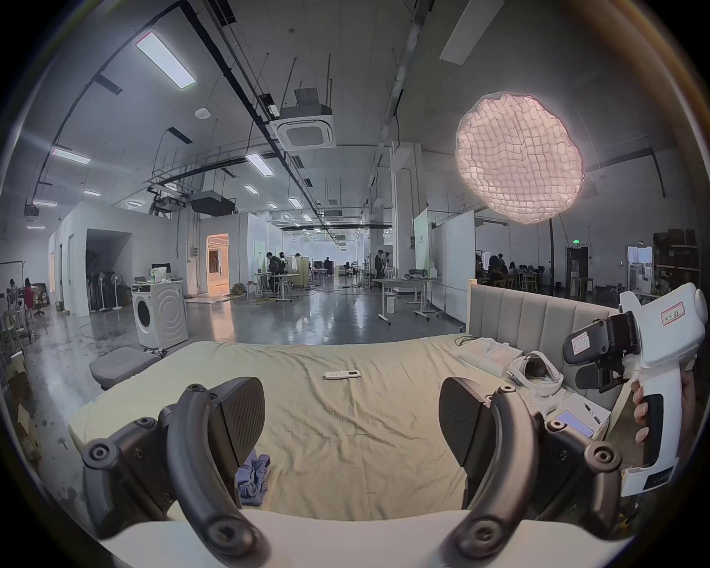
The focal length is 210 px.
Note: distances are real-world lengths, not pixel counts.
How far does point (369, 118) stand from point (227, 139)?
4.03m

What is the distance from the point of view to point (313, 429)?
0.53 meters

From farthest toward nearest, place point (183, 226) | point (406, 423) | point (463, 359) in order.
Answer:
point (183, 226)
point (463, 359)
point (406, 423)

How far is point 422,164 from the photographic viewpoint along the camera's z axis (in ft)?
19.57

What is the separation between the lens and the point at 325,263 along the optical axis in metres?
6.91

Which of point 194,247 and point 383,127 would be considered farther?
point 194,247

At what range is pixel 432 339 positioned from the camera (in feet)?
4.18

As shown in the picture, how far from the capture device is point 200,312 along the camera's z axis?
415.3 cm

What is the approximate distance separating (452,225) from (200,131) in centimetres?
688.2

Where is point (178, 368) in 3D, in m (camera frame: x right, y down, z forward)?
(-0.912, 0.432, 0.768)

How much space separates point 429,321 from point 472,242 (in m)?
1.51

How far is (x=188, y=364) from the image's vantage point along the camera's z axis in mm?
838

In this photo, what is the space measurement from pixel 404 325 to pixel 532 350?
260.2 cm

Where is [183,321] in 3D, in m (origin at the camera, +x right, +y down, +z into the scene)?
(-2.313, 0.498, 2.184)

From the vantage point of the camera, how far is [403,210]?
6133 millimetres

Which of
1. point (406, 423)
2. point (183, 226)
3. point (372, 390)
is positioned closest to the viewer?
point (406, 423)

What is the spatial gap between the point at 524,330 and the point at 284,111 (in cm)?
393.3

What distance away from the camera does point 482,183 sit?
111.8 cm

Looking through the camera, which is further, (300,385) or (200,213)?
(200,213)

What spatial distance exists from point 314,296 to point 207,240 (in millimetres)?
4664

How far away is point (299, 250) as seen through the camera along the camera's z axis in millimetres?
7051

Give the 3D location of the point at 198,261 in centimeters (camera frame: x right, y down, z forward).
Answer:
(-575.9, -85.8, 631.4)
